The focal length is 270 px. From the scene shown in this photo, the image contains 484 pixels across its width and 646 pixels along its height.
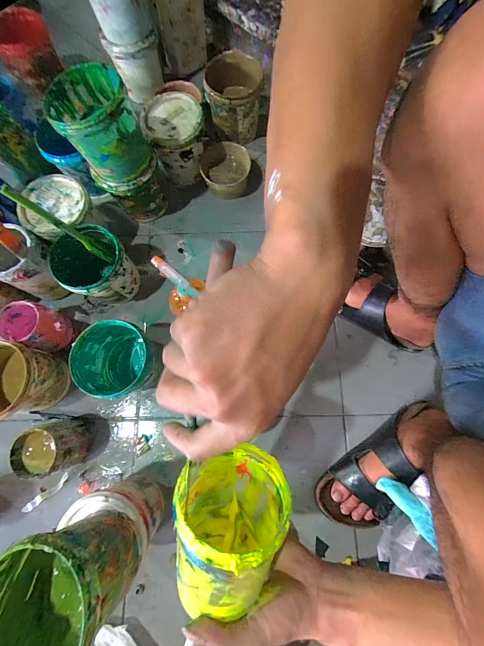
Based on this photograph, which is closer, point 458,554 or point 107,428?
point 458,554

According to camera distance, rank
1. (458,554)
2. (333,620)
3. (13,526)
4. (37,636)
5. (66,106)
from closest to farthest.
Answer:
(458,554) < (333,620) < (37,636) < (66,106) < (13,526)

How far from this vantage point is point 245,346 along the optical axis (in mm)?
136

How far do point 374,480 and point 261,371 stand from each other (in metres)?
0.436

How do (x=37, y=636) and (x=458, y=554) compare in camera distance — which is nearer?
(x=458, y=554)

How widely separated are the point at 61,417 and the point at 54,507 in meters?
0.157

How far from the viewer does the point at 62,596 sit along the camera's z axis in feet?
1.062

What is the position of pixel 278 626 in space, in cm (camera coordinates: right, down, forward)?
(3.4, 27.8, 24.9)

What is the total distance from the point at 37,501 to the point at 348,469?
0.559 m

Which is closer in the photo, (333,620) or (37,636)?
(333,620)

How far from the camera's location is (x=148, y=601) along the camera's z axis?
473 millimetres

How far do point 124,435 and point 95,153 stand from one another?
19.61 inches

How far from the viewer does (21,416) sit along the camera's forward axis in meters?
0.529

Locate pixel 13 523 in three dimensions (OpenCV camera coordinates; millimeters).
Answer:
(-414, 363, 494)

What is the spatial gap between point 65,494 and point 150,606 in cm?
24.2

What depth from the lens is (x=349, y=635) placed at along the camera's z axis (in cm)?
24.6

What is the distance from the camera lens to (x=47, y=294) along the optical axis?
1.763 ft

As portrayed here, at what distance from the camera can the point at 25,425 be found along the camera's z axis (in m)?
0.532

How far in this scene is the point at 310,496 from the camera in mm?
495

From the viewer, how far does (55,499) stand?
19.56 inches

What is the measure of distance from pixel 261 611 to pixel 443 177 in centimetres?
39.0

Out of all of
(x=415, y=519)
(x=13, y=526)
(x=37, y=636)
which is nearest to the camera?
(x=37, y=636)

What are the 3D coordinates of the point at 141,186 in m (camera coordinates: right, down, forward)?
(-0.182, -0.246, 0.492)
